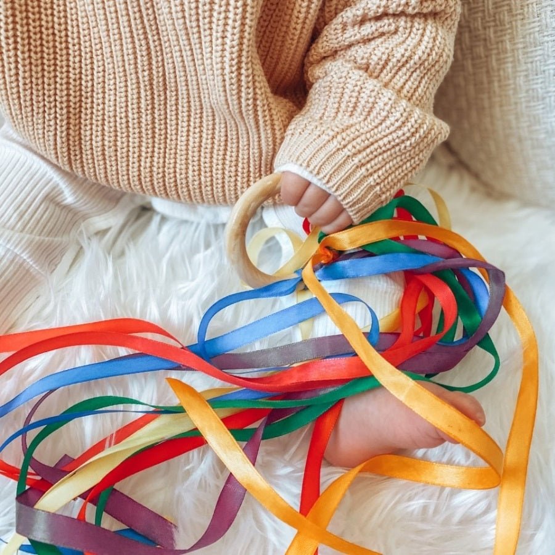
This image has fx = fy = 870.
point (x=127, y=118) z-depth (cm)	58.7
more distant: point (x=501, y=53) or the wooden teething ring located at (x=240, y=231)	point (x=501, y=53)
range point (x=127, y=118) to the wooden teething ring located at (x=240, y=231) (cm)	11.8
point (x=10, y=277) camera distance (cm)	59.9
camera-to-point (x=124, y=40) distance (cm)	55.6
